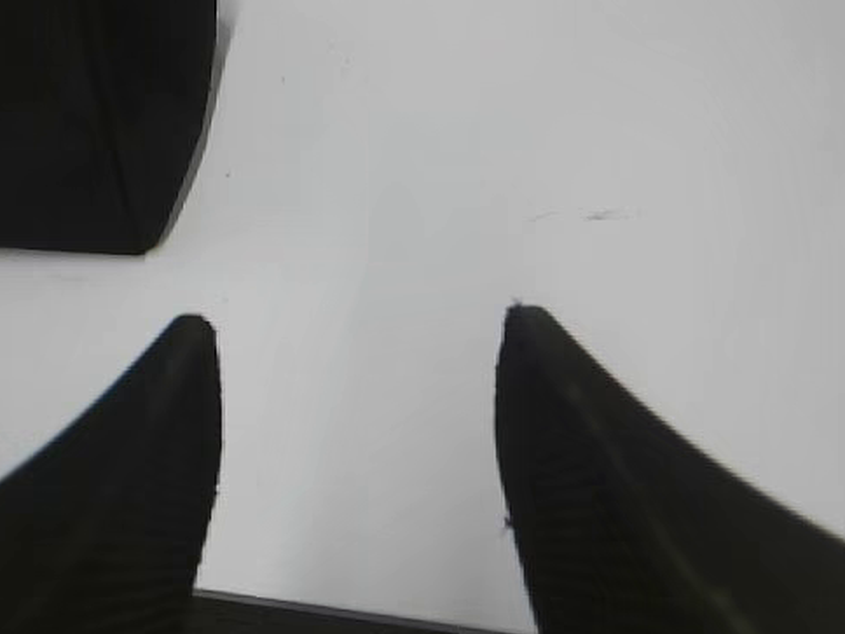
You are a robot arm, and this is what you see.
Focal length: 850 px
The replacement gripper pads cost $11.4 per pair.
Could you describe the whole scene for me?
Two dark gripper fingers reach in from the bottom of the view over a plain, pale surface with a few small marks. A black object is partly visible at the upper left, and a dark strip runs along the bottom edge.
What's the distance between the gripper's fingertips and the point at (21, 27)?
The separation between the fingertips and the point at (21, 27) measures 9.0 inches.
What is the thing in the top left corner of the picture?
A black object with a straight lower edge
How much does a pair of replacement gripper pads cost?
$11.4
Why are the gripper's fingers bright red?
They aren't red; they're black.
